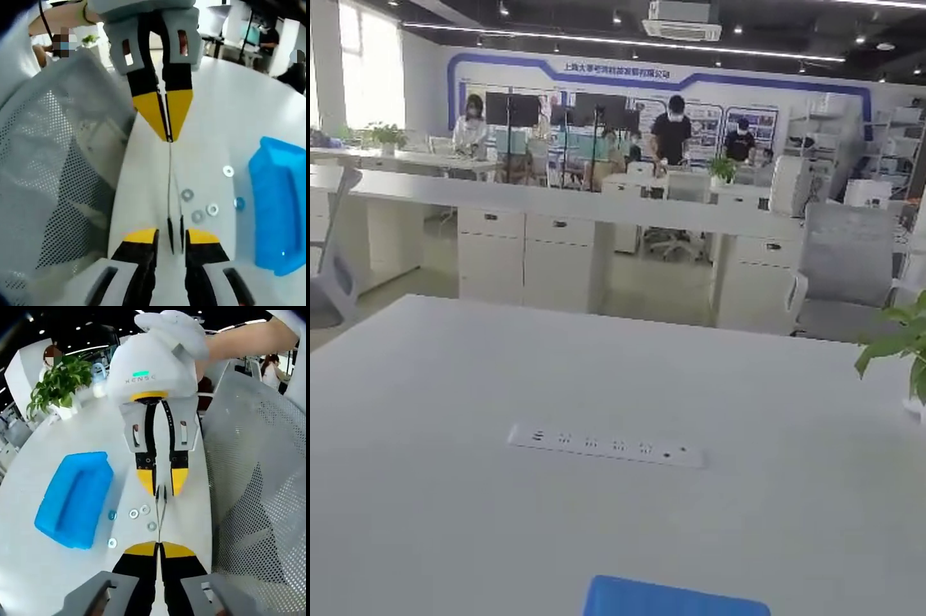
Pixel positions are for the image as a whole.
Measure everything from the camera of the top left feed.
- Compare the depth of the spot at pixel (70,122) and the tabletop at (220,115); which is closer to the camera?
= spot at pixel (70,122)
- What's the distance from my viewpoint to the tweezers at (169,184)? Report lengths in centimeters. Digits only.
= 16.3
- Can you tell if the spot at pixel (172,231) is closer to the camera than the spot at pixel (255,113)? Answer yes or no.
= Yes
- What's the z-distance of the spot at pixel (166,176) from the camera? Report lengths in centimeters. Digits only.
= 17.1
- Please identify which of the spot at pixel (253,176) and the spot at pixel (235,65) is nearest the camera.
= spot at pixel (253,176)
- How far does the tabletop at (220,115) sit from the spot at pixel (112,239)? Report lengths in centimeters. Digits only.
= 27.2
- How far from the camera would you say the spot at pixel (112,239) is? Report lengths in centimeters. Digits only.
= 13.0
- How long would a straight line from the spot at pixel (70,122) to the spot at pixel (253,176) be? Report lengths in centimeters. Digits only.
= 25.5
